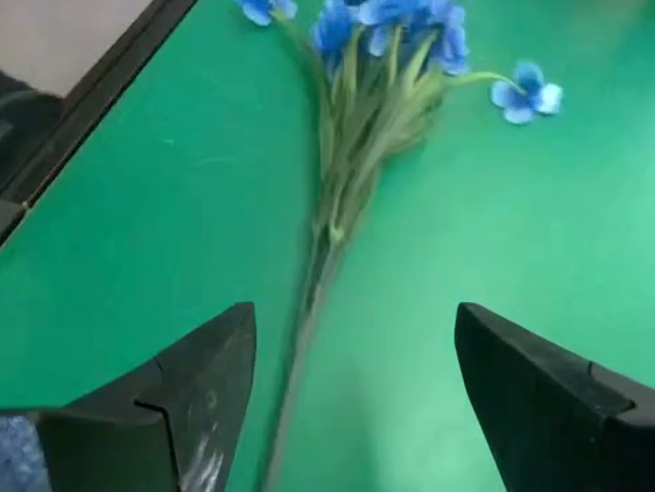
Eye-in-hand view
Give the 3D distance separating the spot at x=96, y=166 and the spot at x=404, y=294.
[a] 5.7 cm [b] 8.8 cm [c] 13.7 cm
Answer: c
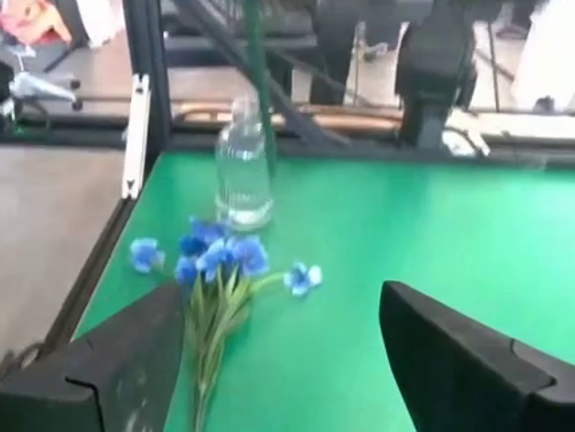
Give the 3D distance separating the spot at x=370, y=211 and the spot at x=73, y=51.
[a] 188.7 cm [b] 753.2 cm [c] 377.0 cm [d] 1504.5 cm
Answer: c
